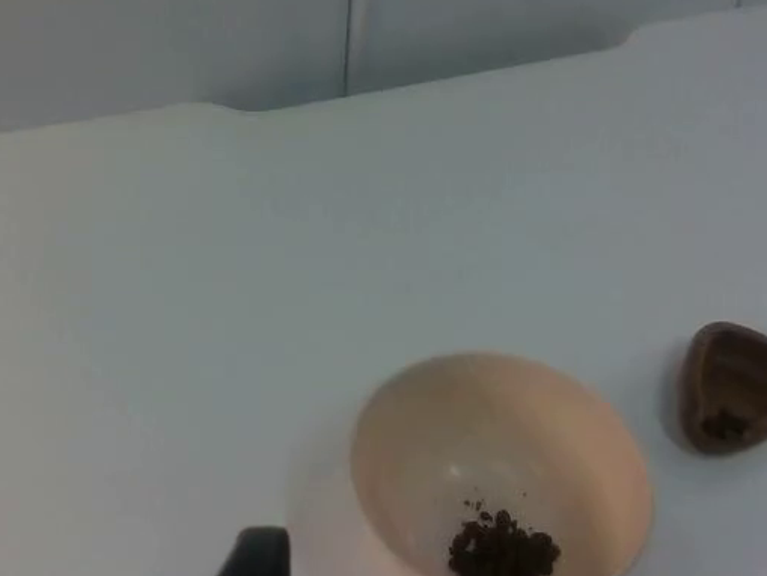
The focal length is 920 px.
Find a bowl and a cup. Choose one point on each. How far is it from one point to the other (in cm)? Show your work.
Bowl: pixel (502, 481), depth ~ 51.1 cm
Cup: pixel (731, 406), depth ~ 54.7 cm
Difference across the image ~ 14.6 cm
Depth difference = 54.7 - 51.1 = 3.6 cm
Straight-line distance = sqrt(difference across the image**2 + depth difference**2) = sqrt(14.6**2 + 3.6**2) = 15.0 cm
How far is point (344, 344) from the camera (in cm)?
58.2
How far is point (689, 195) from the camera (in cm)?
69.5
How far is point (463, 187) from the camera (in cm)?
69.2
